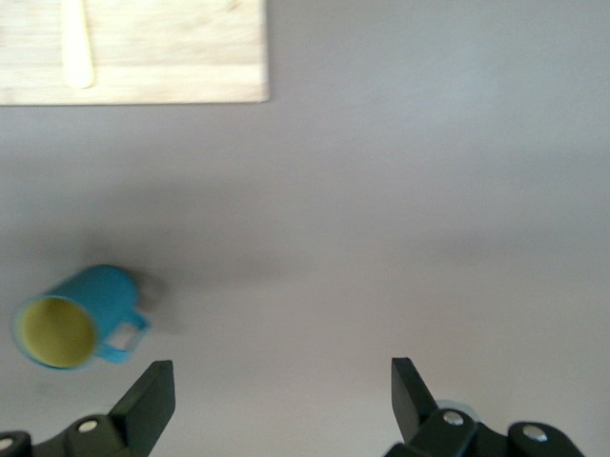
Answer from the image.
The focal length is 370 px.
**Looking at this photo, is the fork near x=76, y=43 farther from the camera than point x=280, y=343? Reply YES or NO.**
NO.

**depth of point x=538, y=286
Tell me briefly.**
I'd say 18.3 inches.

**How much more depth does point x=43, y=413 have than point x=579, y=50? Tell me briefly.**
The gap is 2.5 inches.

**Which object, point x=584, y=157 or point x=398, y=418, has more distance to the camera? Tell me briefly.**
That's point x=584, y=157.

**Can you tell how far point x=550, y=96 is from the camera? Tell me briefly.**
Approximately 16.1 inches.

